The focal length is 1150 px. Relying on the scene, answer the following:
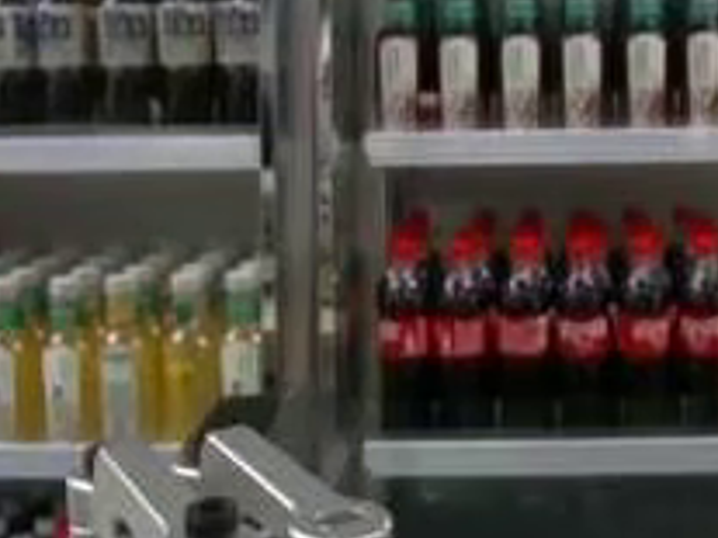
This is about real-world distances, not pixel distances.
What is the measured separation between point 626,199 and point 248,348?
0.575 meters

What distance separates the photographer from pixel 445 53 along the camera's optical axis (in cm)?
134.2

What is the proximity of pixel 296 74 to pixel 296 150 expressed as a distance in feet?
0.269

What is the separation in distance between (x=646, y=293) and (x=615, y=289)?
0.046m

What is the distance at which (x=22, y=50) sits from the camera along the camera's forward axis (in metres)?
1.431

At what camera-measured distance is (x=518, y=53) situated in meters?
1.325

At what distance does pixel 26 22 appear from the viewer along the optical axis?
142.3 centimetres

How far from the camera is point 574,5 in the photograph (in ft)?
4.335

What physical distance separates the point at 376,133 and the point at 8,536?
2.367 ft

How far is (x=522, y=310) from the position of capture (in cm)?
134.1

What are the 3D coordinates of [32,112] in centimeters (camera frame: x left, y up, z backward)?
(39.0, 19.3, -145.2)

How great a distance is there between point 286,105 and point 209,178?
0.468 metres

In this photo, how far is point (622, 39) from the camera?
1.321 metres

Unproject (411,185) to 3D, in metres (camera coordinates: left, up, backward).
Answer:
(-0.076, 0.117, -1.612)

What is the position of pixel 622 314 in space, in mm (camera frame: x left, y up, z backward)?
(-307, -52, -1319)

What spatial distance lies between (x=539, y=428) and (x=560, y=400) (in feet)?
0.133

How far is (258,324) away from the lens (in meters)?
1.400

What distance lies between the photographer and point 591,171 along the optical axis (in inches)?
62.85
